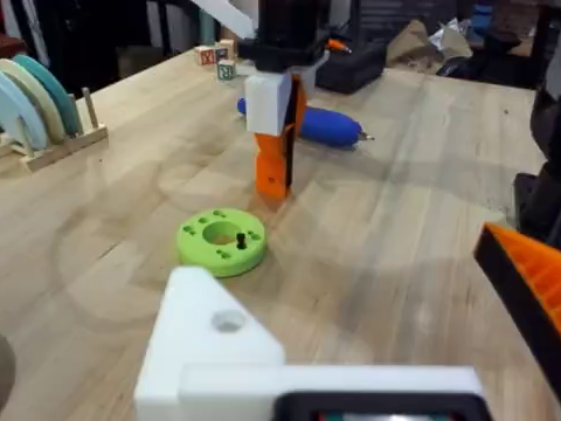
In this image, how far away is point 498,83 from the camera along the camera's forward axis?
5.365 feet

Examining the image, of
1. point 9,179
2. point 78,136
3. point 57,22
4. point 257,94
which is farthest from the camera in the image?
point 57,22

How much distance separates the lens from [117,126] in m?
0.657

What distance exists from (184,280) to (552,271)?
152 millimetres

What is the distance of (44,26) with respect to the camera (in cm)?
258.5

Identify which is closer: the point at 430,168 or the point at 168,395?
the point at 168,395

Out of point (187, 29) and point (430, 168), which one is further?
point (187, 29)

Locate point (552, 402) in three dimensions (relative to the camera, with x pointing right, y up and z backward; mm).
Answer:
(196, -139, -305)

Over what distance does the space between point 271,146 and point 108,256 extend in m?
0.204

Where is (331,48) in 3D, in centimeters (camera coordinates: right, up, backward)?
(9.8, 31.1, -82.0)

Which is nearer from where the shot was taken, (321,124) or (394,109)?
(321,124)

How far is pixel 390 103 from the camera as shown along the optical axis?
30.25 inches

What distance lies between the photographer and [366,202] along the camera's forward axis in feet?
1.655

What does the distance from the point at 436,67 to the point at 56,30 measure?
2.183 meters

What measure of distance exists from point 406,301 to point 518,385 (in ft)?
0.341

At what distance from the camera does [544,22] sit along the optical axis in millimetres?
1704

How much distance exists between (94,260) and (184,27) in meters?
3.014

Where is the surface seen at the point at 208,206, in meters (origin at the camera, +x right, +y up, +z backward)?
(-0.083, 0.005, -0.490)

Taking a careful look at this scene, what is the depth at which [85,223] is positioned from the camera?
45.7cm

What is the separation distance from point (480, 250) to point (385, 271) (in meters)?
0.226

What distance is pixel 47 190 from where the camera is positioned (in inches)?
20.01

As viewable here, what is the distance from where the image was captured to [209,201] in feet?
1.631

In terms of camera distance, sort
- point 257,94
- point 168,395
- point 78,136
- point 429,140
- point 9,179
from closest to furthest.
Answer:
point 168,395 < point 257,94 < point 9,179 < point 78,136 < point 429,140
